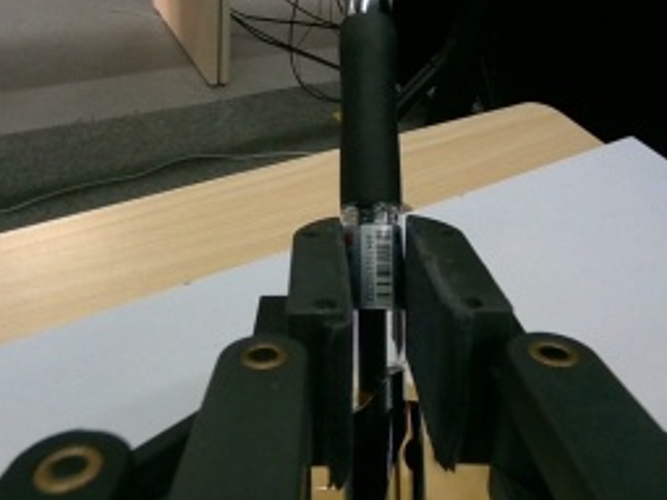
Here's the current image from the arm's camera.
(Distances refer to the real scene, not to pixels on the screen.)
So how far is pixel <529, 289> from pixel <367, 92>? No need to be exact. Tell me briefly. Answer: About 0.28 meters.
please estimate depth for pixel <367, 92>
No need to be exact. Answer in a sentence. Answer: It's about 0.09 meters away.
Taking depth into account, what's the distance between pixel <527, 456> and the black pen at <370, 134>? No need to be exact. Answer in a sentence. Answer: The distance is about 0.05 meters.
I'd like the distance from the camera to the black pen at <370, 134>. No need to be exact. Answer in a sentence. Answer: That's 0.09 meters.
Estimate the distance between the camera and pixel <435, 106>. No need to be exact. Tell me briefly. Answer: 1.38 meters from the camera.
How far back from the lens is pixel <529, 289>? No need to be exact. Answer in a sentence. Answer: I'd say 0.35 meters.
What's the depth of pixel <223, 210> in this frame? No need to be exact. Answer in a sentence. Answer: That's 0.39 meters.
How far back from the lens is pixel <69, 35>? No need to be exact. Answer in a sentence. Answer: I'd estimate 1.81 meters.
